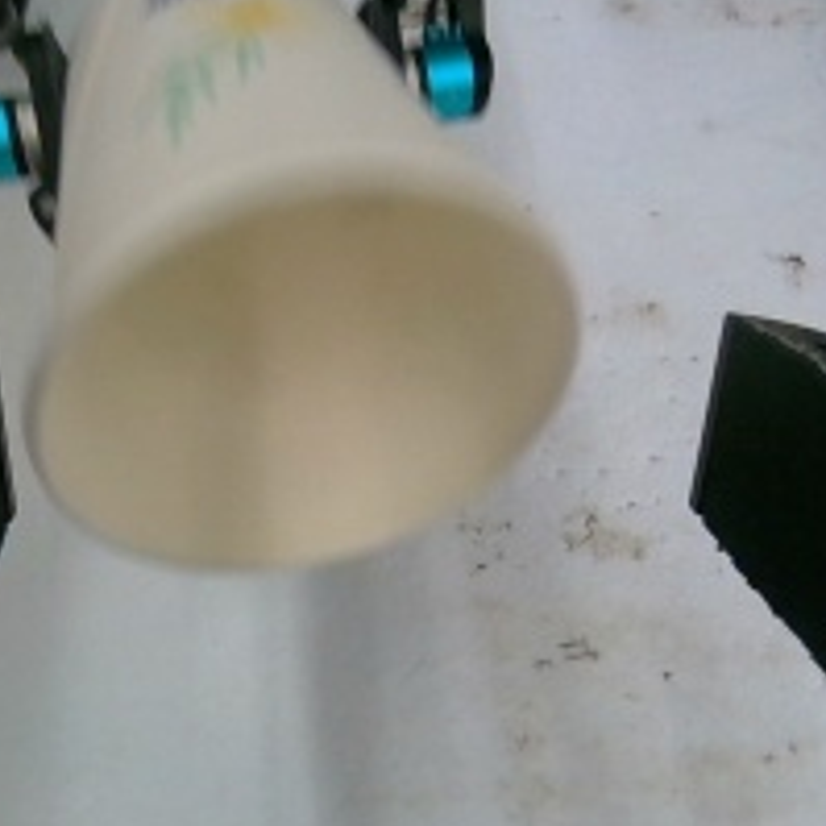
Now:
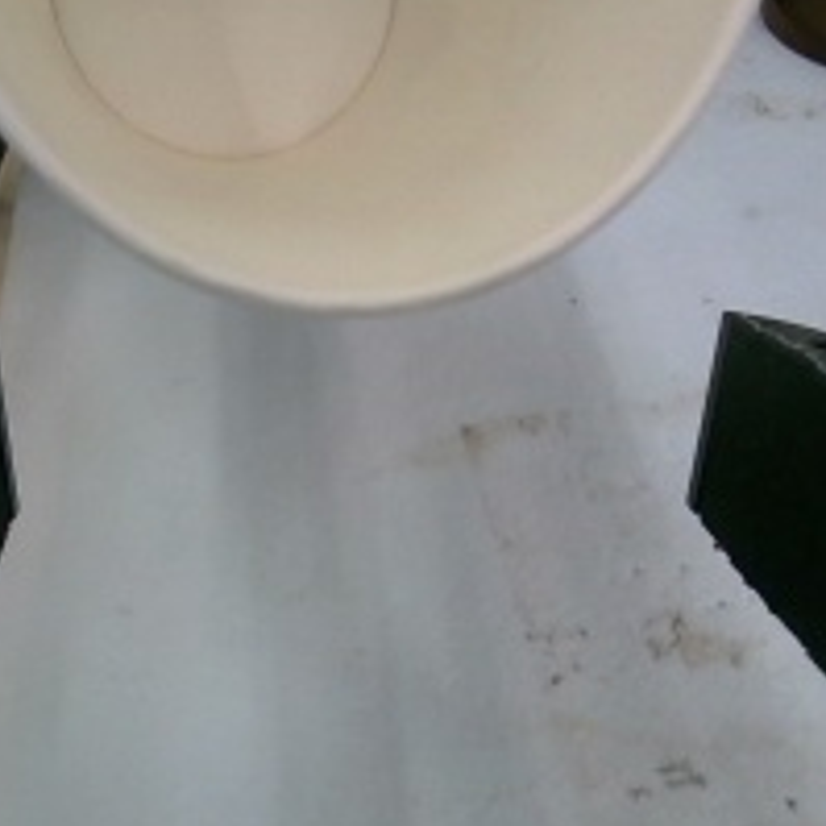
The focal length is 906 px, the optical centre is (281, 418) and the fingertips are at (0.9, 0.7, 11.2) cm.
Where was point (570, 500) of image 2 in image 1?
[508, 404]
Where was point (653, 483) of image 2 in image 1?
[585, 392]
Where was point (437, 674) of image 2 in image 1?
[378, 558]
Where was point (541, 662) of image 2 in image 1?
[469, 550]
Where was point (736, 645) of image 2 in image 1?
[639, 541]
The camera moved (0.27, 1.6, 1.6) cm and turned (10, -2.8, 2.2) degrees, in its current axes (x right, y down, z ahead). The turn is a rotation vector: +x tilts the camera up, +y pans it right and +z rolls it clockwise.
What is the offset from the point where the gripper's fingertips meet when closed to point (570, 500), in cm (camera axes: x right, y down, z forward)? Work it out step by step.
In image 1: (508, 404)
Lens distortion: small
Corrected for the turn = (508, 404) rotated by (-10, 2.8, -2.2) degrees = (561, 554)
Parallax in y = 554 - 500 = 54 px
Pixels from centre = 554 - 418 = 136 px
Depth = (focal length × move down - pixels from centre × move ahead) / parallax = (906 × 1.6 - 136 × 1.6) / 54 = (1449.6 - 217.6) / 54 = 1232 / 54 = 22.8 cm
Right of the camera = (x - centre x) × depth / focal length = (570 - 281) × 22.8 / 906 = 7.3 cm
Down from the camera = (y - centre y) × depth / focal length = (500 - 418) × 22.8 / 906 = 2.1 cm
From the fingertips = (right, down, depth) - fingertips = (7.3, 2.1, 22.8) - (0.9, 0.7, 11.2) = (6.4, 1.4, 11.6) cm
Would the fingertips close on that exact spot? no
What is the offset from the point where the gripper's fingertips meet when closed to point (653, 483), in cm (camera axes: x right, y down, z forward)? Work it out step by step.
In image 1: (585, 392)
Lens distortion: small
Corrected for the turn = (585, 392) rotated by (-10, 2.8, -2.2) degrees = (640, 539)
Parallax in y = 539 - 483 = 56 px
Pixels from centre = 539 - 418 = 121 px
Depth = (focal length × move down - pixels from centre × move ahead) / parallax = (906 × 1.6 - 121 × 1.6) / 56 = (1449.6 - 193.6) / 56 = 1256 / 56 = 22.4 cm
Right of the camera = (x - centre x) × depth / focal length = (653 - 281) × 22.4 / 906 = 9.2 cm
Down from the camera = (y - centre y) × depth / focal length = (483 - 418) × 22.4 / 906 = 1.6 cm
From the fingertips = (right, down, depth) - fingertips = (9.2, 1.6, 22.4) - (0.9, 0.7, 11.2) = (8.3, 0.9, 11.2) cm
Would the fingertips close on that exact spot? no
